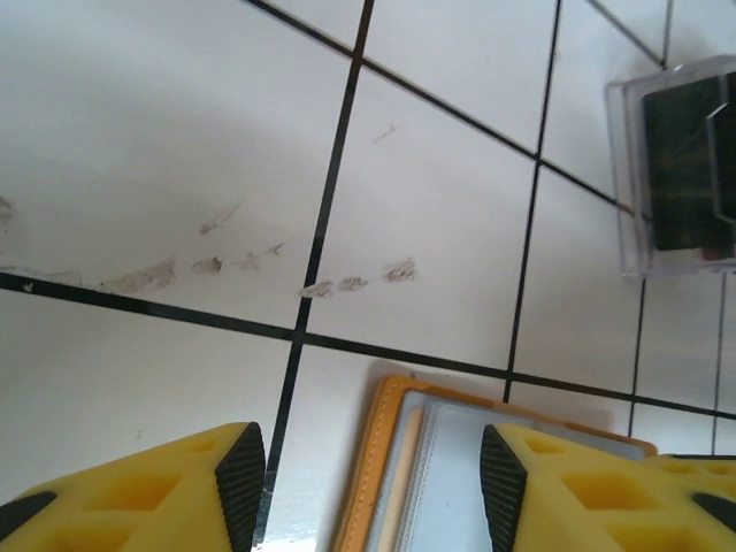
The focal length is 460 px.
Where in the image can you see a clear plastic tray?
[630,173]

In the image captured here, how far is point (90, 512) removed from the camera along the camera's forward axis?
0.06 metres

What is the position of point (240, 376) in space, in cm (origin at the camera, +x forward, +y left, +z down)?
(13.6, 3.7, 2.9)

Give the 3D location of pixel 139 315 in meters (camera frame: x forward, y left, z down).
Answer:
(0.123, 0.061, 0.010)

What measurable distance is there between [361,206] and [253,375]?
6.7 centimetres

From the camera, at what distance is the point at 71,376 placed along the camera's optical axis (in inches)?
4.49

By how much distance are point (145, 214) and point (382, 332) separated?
0.09m

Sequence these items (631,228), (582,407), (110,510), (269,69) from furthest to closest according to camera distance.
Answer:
(631,228)
(582,407)
(269,69)
(110,510)

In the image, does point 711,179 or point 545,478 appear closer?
point 545,478

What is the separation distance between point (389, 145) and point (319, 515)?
0.427 ft

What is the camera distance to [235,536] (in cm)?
7.7

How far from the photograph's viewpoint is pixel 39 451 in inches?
4.33

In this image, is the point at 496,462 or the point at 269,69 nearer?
the point at 496,462

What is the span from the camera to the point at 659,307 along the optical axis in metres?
0.26

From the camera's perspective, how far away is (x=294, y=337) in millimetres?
146

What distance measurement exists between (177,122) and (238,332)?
6.3 centimetres

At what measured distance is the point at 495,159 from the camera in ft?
0.64

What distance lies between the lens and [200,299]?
0.13 meters
